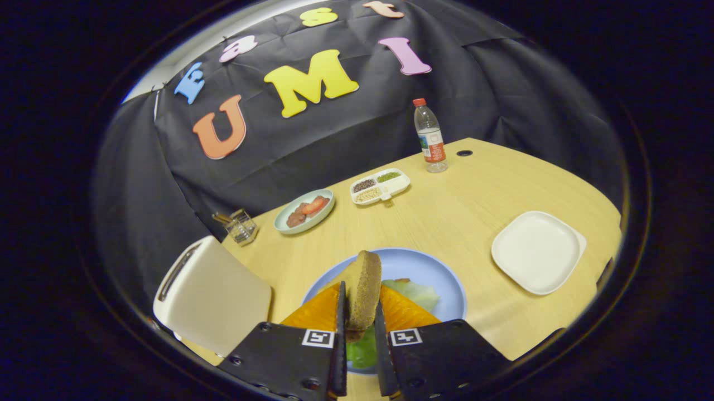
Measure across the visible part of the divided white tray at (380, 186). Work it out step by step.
Actual span ≈ 17.1 cm
Edges: (351, 198), (407, 176)
Span in pixels = √((407 − 351)² + (198 − 176)²) = 60 px
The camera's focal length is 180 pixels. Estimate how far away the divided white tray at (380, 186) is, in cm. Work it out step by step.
Distance = focal length × actual span / span in pixels = 180 × 17.1 / 60 = 51.3 cm
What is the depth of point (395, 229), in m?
0.327
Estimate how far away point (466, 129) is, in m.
0.737
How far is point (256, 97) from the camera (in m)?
0.560
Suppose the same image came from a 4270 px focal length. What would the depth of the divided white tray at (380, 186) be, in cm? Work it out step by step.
Distance = focal length × actual span / span in pixels = 4270 × 17.1 / 60 = 1217.0 cm
